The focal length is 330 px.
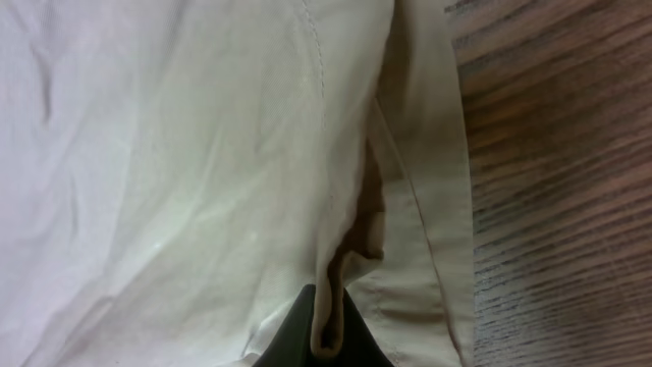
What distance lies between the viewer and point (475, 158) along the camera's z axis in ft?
0.371

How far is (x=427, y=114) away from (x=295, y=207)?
0.204 feet

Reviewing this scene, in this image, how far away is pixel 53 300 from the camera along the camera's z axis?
199 mm

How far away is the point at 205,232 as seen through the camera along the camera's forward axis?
156mm

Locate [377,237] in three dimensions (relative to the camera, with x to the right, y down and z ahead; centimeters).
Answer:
(2.1, 2.2, 13.1)

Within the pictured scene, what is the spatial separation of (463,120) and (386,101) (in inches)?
1.04

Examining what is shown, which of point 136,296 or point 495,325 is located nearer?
point 495,325

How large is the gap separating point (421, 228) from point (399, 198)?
1.4 cm

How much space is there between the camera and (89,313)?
19.2 centimetres

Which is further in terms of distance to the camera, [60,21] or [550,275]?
[60,21]

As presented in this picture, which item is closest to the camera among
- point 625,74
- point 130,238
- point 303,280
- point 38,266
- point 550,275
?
point 625,74

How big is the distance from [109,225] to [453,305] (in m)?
0.171

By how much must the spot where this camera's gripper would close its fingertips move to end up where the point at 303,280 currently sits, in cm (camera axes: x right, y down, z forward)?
(-0.9, 0.8, 5.0)

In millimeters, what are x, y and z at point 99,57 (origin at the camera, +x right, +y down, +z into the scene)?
(-100, -56, 146)

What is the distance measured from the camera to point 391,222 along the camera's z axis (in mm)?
128

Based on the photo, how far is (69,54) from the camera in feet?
0.494

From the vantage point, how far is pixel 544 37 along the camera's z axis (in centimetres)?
9.7

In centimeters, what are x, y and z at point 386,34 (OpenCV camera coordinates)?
(2.1, -4.9, 10.9)

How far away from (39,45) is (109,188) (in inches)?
2.87

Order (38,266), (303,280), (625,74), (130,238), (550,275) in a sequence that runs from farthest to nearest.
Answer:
(38,266) → (130,238) → (303,280) → (550,275) → (625,74)

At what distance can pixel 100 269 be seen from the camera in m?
0.181

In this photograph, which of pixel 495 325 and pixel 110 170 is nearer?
pixel 495 325

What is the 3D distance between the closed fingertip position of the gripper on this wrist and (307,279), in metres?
0.050

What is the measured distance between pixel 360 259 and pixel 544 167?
7.3 cm

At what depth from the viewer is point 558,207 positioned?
11.0 cm

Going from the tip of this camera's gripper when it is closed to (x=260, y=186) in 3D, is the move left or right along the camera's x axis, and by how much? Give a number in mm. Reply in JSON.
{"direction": "left", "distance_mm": 26}

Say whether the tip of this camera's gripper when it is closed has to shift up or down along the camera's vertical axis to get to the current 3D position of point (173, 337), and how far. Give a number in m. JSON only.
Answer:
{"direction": "down", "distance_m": 0.051}
